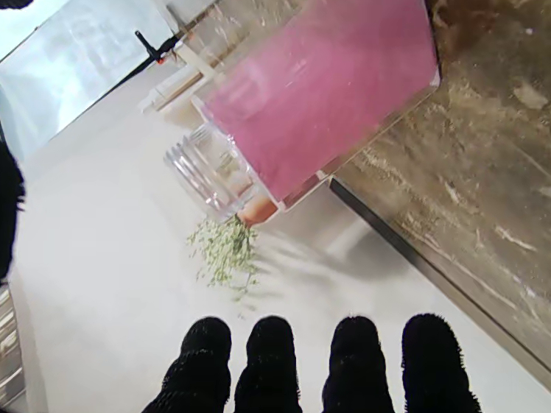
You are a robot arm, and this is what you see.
Q1. Tell me if the pink package near (343, 69) would slide into a 98 mm opening without touching the sides. Answer yes or no.
A1. yes

Q2. What would a ruler say the pink package near (343, 69) is, lengthwise in millimetres?
A2. around 102 mm

